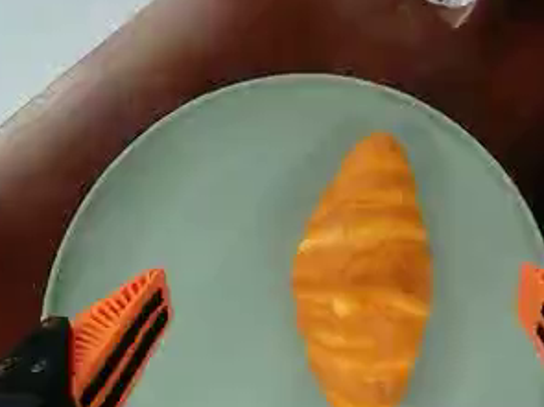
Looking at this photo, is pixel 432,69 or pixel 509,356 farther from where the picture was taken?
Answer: pixel 432,69
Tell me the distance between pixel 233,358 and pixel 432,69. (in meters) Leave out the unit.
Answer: 0.199
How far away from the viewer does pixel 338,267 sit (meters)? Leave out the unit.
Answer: 0.199
